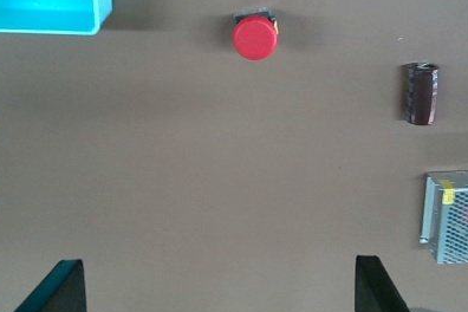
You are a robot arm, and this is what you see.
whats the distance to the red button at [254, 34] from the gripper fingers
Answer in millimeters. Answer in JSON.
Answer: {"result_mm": 256}
